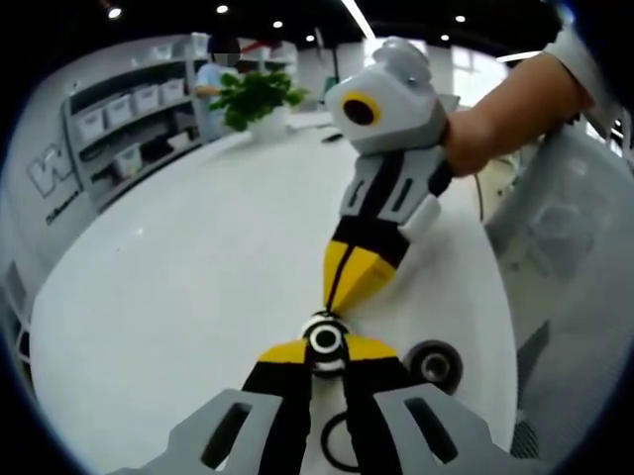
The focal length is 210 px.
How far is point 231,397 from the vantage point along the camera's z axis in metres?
0.05

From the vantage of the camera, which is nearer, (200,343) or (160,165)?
(200,343)

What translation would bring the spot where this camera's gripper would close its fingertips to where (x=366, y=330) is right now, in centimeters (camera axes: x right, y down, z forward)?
(2.9, 0.6, 2.9)

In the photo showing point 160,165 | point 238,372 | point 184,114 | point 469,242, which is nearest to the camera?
point 238,372

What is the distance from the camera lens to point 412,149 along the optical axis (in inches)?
4.89

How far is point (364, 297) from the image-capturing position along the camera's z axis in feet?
0.44

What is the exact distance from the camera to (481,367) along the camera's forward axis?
0.328 ft

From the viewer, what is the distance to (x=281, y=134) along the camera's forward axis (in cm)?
72.2

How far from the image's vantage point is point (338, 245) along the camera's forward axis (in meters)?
0.15

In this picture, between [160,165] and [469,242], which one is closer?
[469,242]

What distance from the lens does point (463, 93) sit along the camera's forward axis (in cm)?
290.6

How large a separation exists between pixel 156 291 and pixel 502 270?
0.42m

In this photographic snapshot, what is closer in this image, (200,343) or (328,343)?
(328,343)

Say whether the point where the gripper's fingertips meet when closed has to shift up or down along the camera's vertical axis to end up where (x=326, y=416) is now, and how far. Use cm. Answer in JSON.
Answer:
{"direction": "down", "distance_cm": 4.8}

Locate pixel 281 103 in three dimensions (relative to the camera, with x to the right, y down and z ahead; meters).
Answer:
(-0.146, -0.505, 0.631)

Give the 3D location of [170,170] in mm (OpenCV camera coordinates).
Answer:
(-650, -312, 697)

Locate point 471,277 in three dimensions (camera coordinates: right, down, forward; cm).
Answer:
(14.3, 3.3, 16.5)

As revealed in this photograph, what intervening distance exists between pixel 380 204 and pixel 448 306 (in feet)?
0.34

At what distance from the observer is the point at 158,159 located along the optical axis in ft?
5.14

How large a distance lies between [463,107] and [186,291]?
5316 millimetres

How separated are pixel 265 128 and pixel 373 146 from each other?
0.68m

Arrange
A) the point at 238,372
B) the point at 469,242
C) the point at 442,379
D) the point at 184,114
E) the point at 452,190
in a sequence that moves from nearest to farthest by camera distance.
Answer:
the point at 442,379, the point at 238,372, the point at 469,242, the point at 452,190, the point at 184,114

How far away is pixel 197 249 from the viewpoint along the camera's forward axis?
0.24 metres

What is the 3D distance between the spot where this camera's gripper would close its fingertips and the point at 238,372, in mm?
74

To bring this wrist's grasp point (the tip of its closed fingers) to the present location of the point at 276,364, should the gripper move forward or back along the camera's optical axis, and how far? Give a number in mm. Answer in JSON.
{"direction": "back", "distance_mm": 33}

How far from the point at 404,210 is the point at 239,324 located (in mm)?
151

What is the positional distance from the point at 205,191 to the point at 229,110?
413 mm
